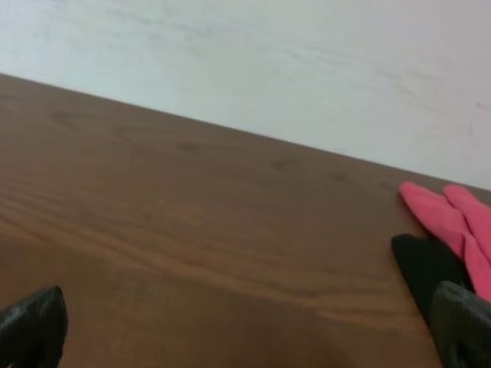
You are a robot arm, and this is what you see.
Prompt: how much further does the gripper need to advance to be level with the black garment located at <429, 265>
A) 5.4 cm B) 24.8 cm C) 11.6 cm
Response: B

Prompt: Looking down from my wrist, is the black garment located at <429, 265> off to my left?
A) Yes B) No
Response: B

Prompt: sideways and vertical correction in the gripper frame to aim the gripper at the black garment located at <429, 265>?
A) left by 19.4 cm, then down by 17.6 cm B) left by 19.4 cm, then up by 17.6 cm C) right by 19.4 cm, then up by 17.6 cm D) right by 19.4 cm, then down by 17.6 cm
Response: D

